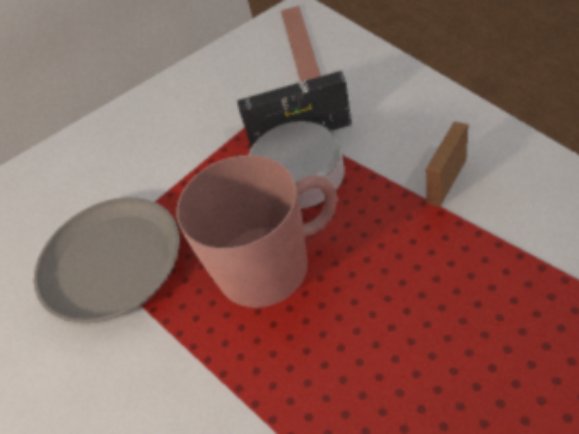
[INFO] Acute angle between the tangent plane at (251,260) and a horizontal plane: 87 deg
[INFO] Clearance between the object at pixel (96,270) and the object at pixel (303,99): 10.6 centimetres
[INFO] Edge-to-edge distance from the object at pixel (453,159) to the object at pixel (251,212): 7.5 centimetres
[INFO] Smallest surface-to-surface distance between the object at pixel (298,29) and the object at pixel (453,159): 14.7 centimetres
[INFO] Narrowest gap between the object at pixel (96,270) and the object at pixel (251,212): 3.2 centimetres
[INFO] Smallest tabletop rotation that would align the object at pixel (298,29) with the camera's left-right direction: 81 deg
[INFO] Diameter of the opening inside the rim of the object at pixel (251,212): 8.9 centimetres
